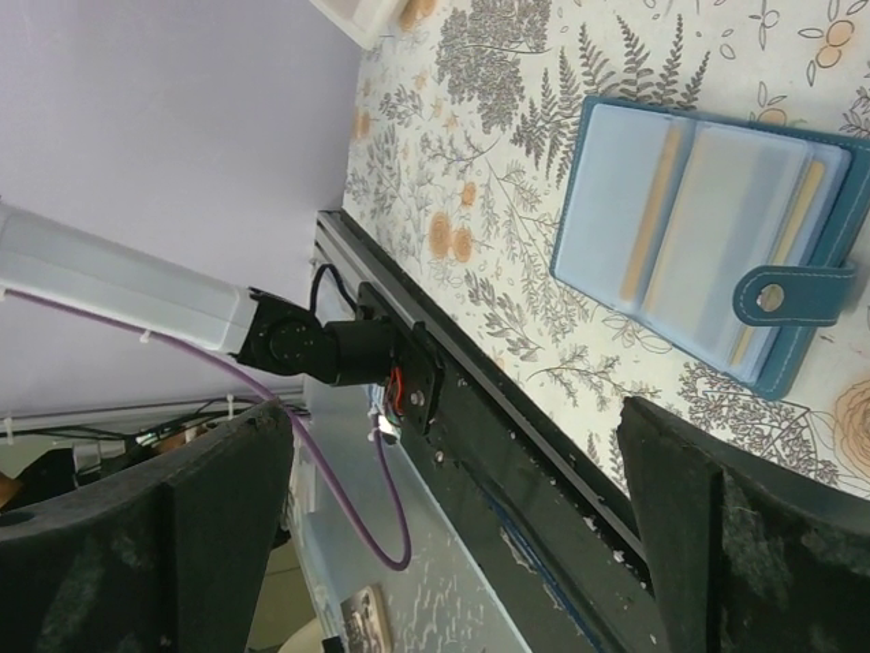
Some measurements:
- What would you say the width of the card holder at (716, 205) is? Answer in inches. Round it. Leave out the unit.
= 4
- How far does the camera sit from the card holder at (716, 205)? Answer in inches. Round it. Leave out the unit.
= 10
